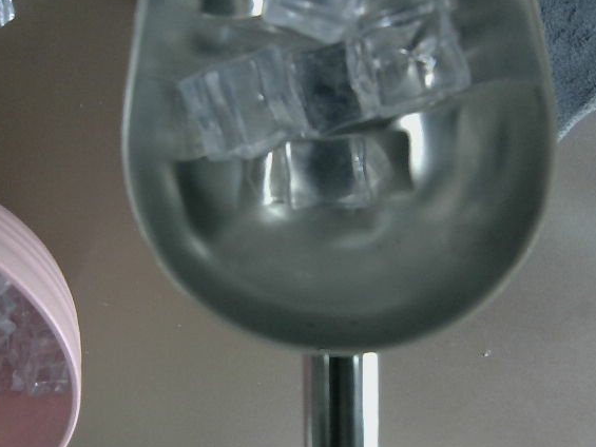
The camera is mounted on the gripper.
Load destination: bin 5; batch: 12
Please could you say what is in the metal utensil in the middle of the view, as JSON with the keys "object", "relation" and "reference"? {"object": "clear cubes", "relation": "in", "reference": "metal scoop"}
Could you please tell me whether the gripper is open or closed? Can't tell; no gripper fingers are visible.
Tell me the distance from the viewpoint to the point at x=293, y=11. (in centimetres) 11.9 cm
Find the depth of the point at x=397, y=129. (in centimetres) 12.0 cm
the depth at the scoop at x=339, y=220? (in centimetres) 11.6 cm
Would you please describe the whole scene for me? A shiny metal scoop holding several clear, ice-like cubes fills much of the view, with its handle extending toward the bottom edge. Part of a pink, round-rimmed container with more clear pieces inside is at the left. A grey-blue fabric item lies at the upper right on a brownish-grey surface.
Compare the depth of the point at x=529, y=355 and the point at x=116, y=233. Which is farther? The point at x=529, y=355
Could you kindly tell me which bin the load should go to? Bin 5
